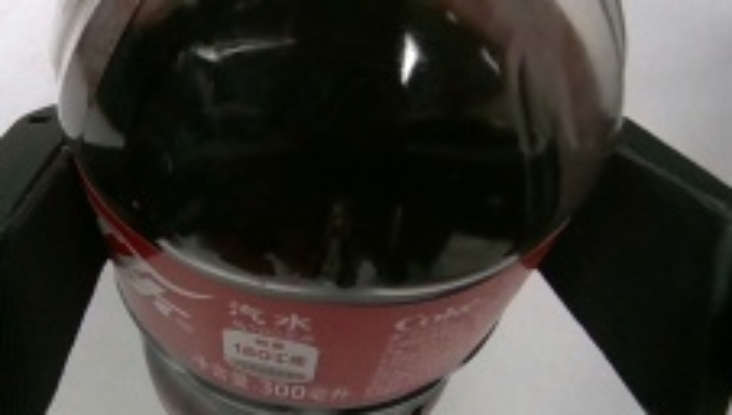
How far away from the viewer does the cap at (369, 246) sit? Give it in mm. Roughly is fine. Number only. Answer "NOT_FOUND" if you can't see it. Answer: NOT_FOUND
Distance of the small cola bottle at (344, 157) from the lens? Give it in mm. Roughly is fine. Number only. Answer "NOT_FOUND" if you can't see it. Answer: 69
